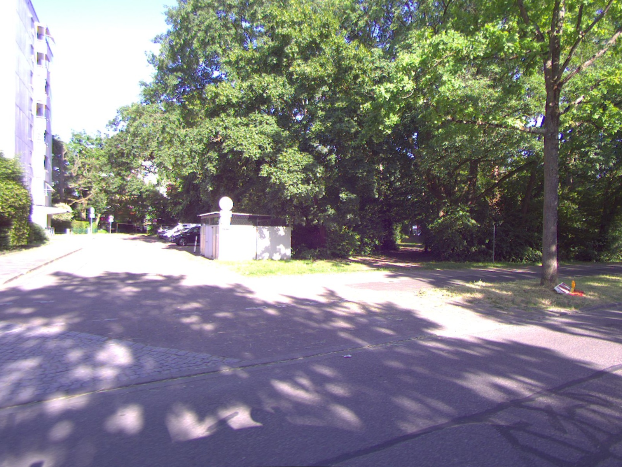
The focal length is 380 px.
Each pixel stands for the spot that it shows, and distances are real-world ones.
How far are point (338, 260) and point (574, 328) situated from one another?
10.9 meters

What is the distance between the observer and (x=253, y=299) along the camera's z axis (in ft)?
26.5

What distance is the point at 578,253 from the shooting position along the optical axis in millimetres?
24979

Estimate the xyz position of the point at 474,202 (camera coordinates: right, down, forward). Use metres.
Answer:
(9.94, -1.79, 23.65)

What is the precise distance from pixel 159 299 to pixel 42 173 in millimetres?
45149

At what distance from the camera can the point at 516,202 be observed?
2371cm

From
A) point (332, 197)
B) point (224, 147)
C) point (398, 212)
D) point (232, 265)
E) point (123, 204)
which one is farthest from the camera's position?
point (123, 204)

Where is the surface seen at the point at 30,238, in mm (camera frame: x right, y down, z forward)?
(-15322, 255, 20411)

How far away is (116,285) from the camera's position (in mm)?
8871

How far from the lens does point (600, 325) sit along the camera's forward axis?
706 cm

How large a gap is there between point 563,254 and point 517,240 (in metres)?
3.73

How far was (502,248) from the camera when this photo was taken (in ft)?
76.4

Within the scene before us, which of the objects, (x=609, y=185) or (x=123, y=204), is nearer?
(x=609, y=185)

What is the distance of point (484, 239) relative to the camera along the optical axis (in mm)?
23279

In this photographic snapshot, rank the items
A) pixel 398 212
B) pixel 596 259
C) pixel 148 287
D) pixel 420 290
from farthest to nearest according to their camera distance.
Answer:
pixel 398 212
pixel 596 259
pixel 420 290
pixel 148 287

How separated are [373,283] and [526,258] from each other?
541 inches

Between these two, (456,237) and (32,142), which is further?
(32,142)

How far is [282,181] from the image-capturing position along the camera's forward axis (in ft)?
50.2

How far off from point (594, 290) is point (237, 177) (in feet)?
54.1

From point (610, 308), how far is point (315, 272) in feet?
25.0

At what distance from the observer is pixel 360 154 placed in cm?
1653

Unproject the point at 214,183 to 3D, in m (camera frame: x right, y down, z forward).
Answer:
(-4.97, -2.48, 19.46)

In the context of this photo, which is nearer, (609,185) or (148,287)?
(148,287)
